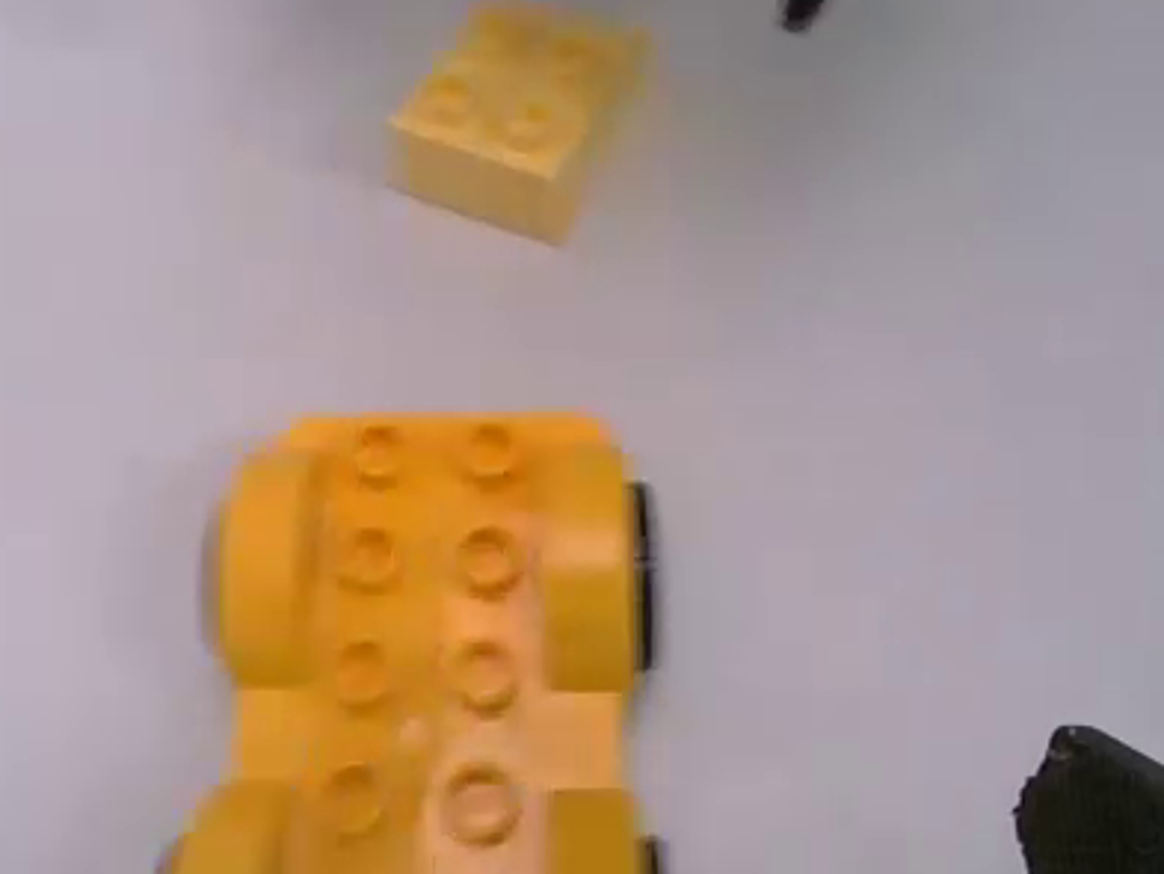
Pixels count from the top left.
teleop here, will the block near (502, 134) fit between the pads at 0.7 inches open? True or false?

false

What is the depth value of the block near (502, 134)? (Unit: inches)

8 inches

